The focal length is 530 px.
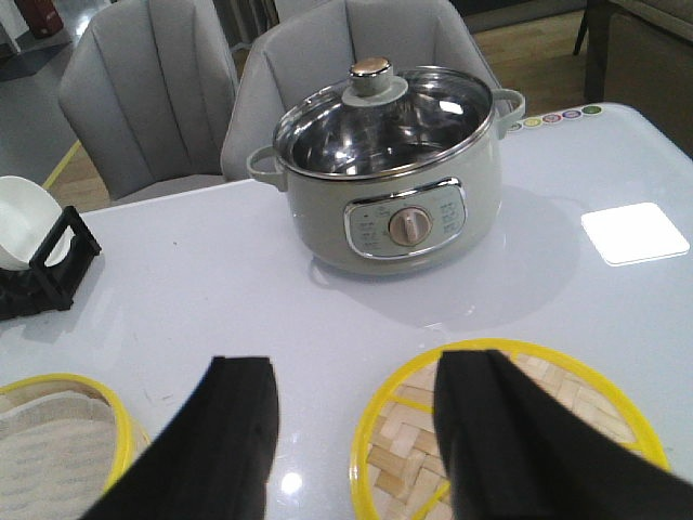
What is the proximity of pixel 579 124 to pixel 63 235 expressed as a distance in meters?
0.713

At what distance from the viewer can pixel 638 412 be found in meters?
0.397

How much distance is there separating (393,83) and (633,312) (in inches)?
12.64

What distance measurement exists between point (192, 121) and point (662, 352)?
50.42 inches

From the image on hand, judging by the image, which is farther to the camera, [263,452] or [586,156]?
[586,156]

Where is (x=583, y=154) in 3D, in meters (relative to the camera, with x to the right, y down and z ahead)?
(0.312, -0.121, 0.697)

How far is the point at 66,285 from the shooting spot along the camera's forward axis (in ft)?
2.226

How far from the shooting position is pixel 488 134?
527 millimetres

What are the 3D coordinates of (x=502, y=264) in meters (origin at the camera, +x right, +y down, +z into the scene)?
(0.171, 0.019, 0.571)

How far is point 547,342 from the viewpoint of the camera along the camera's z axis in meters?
0.484

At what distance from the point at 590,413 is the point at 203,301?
422mm

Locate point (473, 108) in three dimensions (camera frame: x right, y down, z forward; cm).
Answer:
(13.5, -14.3, 55.3)

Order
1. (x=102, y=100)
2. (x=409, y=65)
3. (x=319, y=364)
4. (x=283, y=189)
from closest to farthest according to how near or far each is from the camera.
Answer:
(x=319, y=364), (x=283, y=189), (x=409, y=65), (x=102, y=100)

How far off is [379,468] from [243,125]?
0.647 meters

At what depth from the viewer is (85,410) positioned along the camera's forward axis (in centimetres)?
48.6

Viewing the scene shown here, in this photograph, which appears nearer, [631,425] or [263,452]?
[263,452]

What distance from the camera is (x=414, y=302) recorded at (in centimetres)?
55.6

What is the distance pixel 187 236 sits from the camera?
74.3cm

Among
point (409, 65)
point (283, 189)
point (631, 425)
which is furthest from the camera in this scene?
point (409, 65)

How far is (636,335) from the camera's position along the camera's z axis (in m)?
0.471

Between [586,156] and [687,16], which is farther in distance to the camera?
[687,16]

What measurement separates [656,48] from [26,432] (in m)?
1.490

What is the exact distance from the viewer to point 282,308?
0.591 meters
